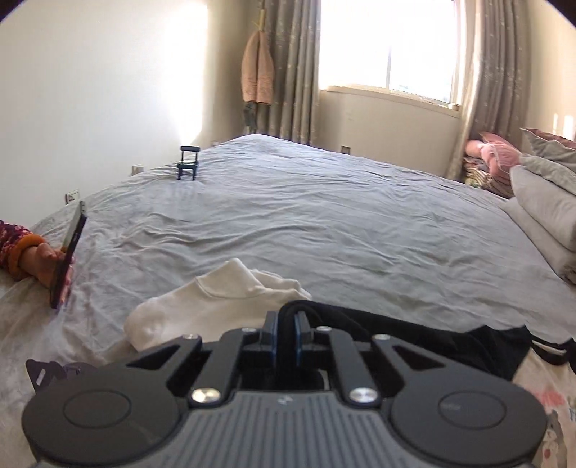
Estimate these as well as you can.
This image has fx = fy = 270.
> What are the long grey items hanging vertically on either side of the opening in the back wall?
They are curtains.
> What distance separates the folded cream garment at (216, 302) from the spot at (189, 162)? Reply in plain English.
Between the folded cream garment at (216, 302) and the spot at (189, 162), the distance is 0.694 m.
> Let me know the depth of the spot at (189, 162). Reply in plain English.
The spot at (189, 162) has a depth from the camera of 0.833 m.
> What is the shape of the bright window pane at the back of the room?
The window pane is rectangular.
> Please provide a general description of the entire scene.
The photo shows a bedroom in which a large bed with grey bedding is strewn with several pieces of fabric, including cream and black ones. A bright window framed by grey curtains is set in the back wall, and pillows or folded bedding lie at the right. Dark gripper parts are visible along the bottom edge of the view.
